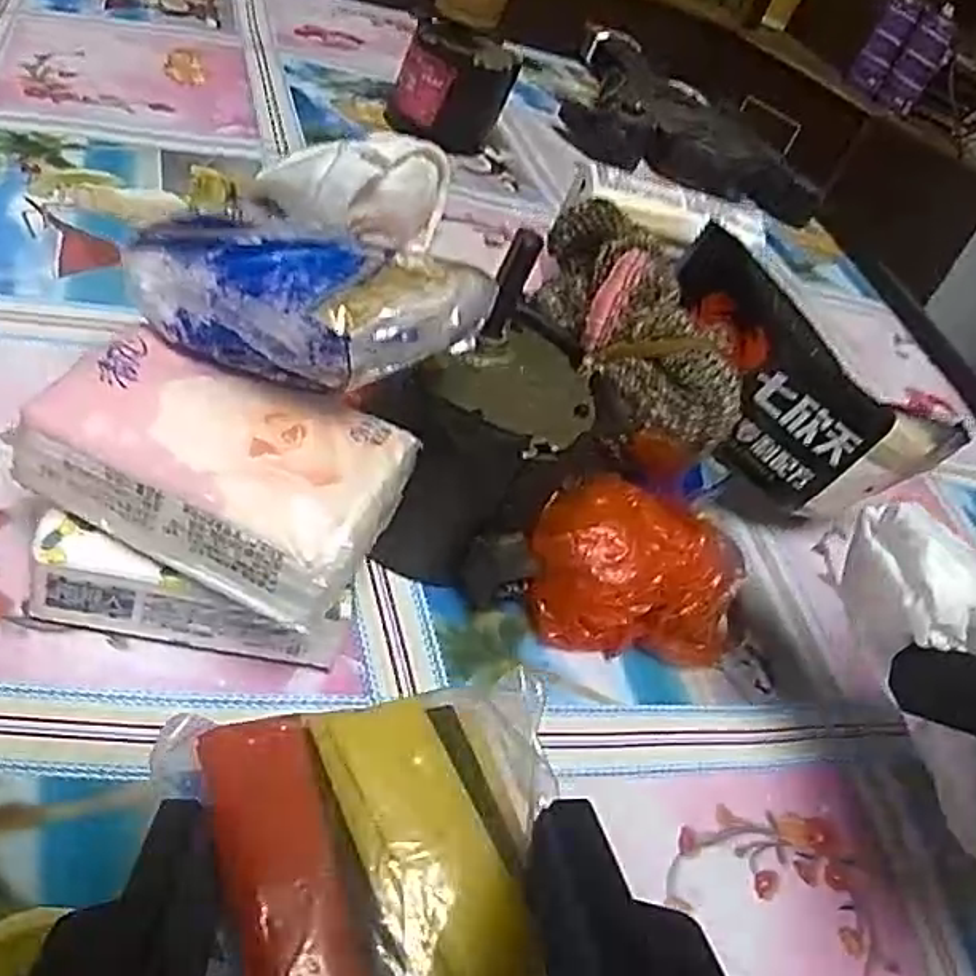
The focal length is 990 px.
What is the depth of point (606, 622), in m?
0.255
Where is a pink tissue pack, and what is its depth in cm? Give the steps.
Position in the image: (247, 487)
Edge pixels: (43, 391), (374, 541)
Span in pixels = sqrt((374 - 43)^2 + (541 - 391)^2) = 363 px
Real span ≈ 7.6 cm
Depth = focal length * real span / span in pixels = 990 * 7.6 / 363 = 20.7 cm
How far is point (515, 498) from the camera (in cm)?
23.7
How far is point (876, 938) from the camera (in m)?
0.228
